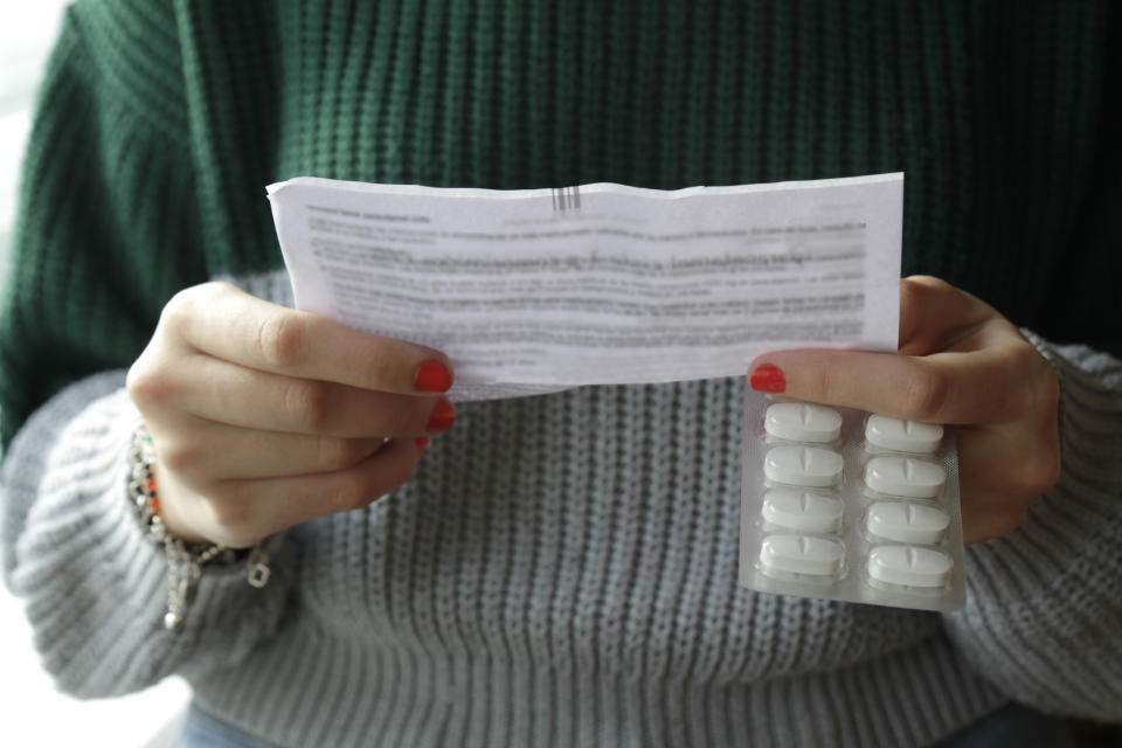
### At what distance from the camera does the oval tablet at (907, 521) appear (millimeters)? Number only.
318

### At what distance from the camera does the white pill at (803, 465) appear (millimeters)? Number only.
323

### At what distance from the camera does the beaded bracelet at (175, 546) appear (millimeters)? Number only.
401

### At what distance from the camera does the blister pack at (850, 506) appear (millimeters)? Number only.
330

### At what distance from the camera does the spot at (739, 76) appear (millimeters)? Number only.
397

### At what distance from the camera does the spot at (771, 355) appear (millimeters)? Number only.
320

